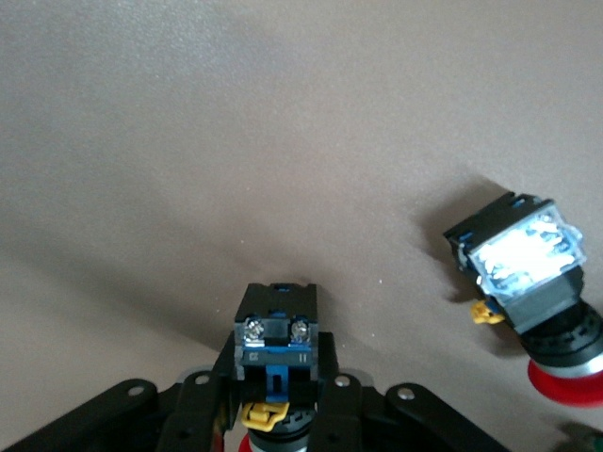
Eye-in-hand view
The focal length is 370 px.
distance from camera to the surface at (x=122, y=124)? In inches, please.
approx. 5.6 in
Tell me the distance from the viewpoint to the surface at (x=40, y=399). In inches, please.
approx. 7.0 in
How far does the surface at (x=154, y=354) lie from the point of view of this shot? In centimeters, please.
approx. 16.9 cm
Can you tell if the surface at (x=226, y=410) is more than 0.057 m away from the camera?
yes
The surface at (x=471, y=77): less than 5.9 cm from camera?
no
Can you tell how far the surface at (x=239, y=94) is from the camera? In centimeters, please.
approx. 13.9 cm
